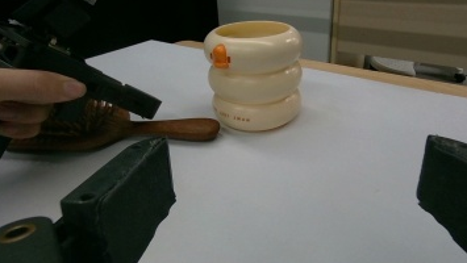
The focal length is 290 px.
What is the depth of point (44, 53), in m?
0.216
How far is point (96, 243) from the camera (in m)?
0.062
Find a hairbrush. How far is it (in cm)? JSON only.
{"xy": [103, 125], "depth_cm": 29.4}
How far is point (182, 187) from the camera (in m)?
0.242
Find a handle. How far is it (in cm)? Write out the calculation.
Pixel: (190, 129)
Opposite edges: (129, 129), (219, 129)
Apparent size = 219 - 129 = 90 px
True size ~ 9.7 cm
Depth = focal length * true size / apparent size = 290 * 9.7 / 90 = 31.3 cm
